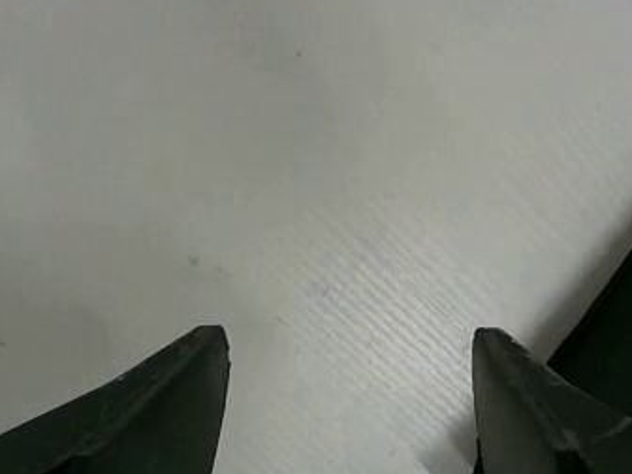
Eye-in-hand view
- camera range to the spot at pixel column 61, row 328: 20.9cm
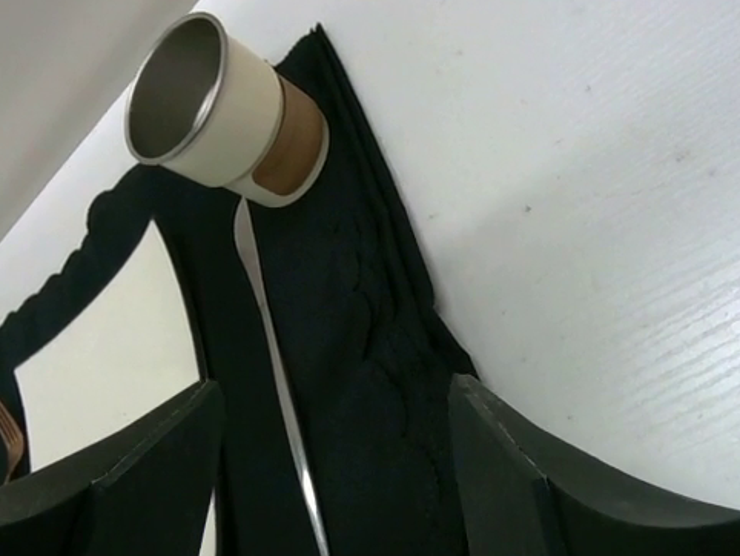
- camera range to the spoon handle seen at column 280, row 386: 30.3cm
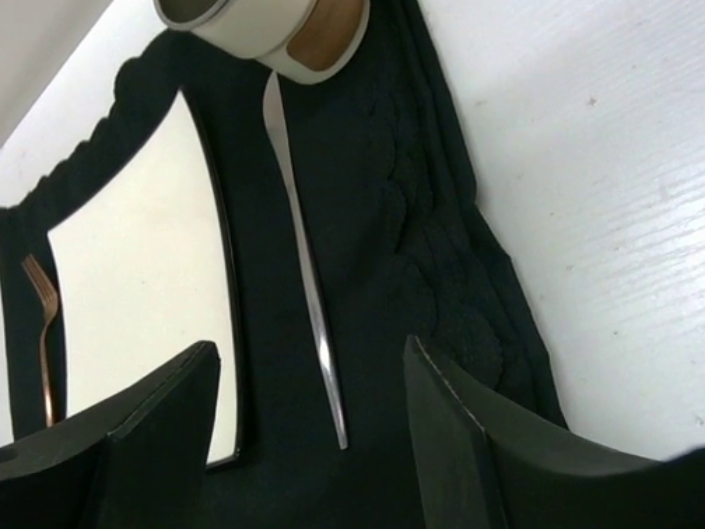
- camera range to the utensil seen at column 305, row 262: 27.7cm
